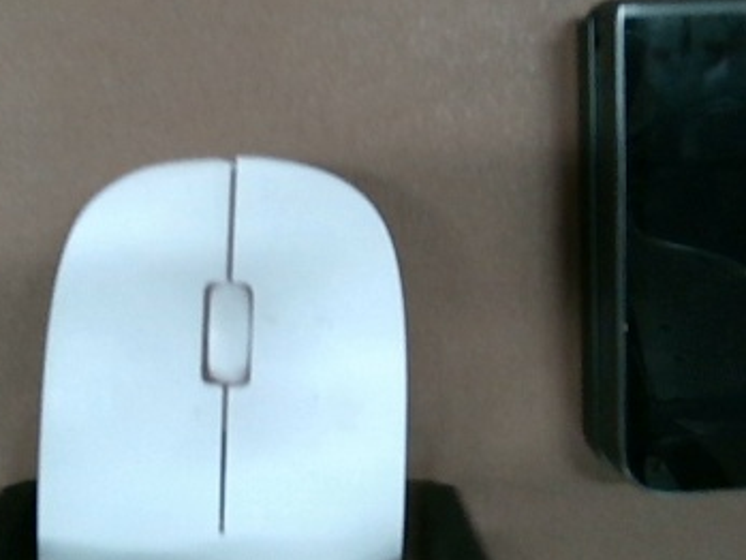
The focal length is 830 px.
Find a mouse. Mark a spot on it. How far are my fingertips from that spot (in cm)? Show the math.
Where the fingertips would meet: at (230, 549), depth ≈ 16.4 cm
Mouse: at (225, 430), depth ≈ 12.3 cm
Ahead = object depth - fingertip depth = 12.3 - 16.4 = -4.1 cm
Right of the fingertips ≈ 0.2 cm
Down from the fingertips ≈ -3.3 cm
Distance = √(ahead² + right² + down²) = √((-4.1)² + 0.2² + (-3.3)²) = 5.3 cm
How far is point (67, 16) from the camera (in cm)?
14.2
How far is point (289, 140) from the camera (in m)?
0.144
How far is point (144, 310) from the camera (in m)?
0.124
